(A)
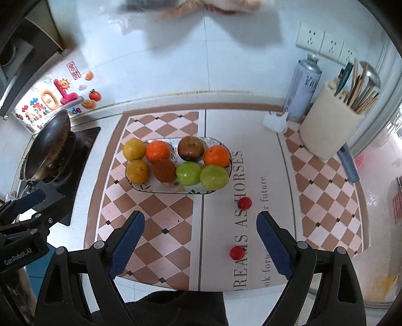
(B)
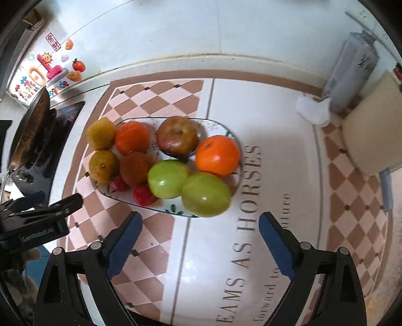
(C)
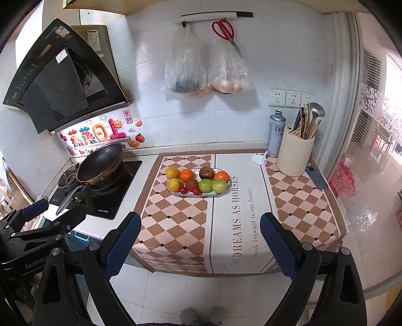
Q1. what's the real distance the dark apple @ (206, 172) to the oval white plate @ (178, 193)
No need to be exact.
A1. They're about 15 centimeters apart.

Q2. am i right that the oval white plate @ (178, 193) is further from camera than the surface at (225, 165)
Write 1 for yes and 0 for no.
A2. 0

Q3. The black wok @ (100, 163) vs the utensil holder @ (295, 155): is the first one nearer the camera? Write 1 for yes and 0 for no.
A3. 0

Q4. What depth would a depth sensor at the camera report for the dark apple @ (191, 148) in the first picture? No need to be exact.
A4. Somewhere near 35 centimeters.

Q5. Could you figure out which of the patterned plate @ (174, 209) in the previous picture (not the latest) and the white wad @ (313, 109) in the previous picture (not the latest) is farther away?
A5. The white wad sits farther back.

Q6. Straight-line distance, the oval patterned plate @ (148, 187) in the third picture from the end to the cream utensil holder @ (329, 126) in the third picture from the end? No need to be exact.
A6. ~50 centimeters

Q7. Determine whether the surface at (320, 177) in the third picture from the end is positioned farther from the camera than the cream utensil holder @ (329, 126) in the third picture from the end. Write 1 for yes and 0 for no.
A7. 1

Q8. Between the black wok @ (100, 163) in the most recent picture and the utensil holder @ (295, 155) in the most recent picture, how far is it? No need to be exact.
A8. It comes to 101 centimeters.

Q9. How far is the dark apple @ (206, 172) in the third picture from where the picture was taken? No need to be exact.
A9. 64 centimeters from the camera.

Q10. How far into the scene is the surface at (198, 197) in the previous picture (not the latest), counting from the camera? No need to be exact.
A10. I'd say 17 centimeters.

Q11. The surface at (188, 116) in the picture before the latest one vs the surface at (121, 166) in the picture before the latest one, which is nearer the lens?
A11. Pretty sure it's the surface at (121, 166) in the picture before the latest one.

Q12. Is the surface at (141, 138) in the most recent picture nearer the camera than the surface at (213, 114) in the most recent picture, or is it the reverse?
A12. Should be the surface at (213, 114) in the most recent picture.

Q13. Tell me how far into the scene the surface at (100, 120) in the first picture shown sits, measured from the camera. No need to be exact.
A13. 55 centimeters.

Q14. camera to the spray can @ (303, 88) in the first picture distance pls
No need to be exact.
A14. It's about 33 centimeters away.

